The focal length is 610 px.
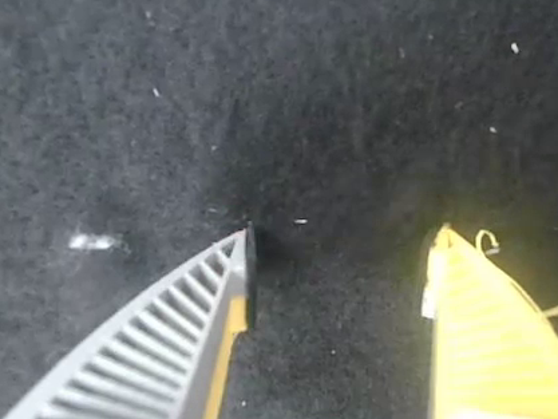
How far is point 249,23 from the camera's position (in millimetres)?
112

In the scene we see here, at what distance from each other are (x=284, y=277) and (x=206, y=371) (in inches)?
1.52

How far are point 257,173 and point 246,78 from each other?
1.9cm

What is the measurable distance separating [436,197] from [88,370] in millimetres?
70

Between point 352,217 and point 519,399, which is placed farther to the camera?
point 352,217

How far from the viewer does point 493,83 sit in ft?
0.366

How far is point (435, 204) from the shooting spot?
0.394 ft

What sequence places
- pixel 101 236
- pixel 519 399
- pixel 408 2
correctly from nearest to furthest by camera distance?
pixel 519 399
pixel 408 2
pixel 101 236

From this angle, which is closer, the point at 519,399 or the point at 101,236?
the point at 519,399

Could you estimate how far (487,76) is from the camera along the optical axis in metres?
0.111

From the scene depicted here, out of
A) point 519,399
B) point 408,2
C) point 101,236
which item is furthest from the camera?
point 101,236

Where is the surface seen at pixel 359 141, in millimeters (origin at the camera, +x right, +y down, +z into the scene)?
(16, -13, 117)

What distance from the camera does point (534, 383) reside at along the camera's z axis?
0.081 m

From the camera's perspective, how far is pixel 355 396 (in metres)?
0.136

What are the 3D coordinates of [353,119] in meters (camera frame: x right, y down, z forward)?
(0.014, -0.017, 0.116)

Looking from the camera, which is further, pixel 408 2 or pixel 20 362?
pixel 20 362

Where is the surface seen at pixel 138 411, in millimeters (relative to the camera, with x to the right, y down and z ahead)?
(-18, 26, 81)

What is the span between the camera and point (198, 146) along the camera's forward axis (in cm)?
12.1

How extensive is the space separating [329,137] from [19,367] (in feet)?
0.283

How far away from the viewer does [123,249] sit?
13.0cm

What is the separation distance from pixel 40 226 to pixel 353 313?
6.7cm

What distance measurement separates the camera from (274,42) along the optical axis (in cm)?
11.3

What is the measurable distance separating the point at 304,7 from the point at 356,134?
0.026 meters
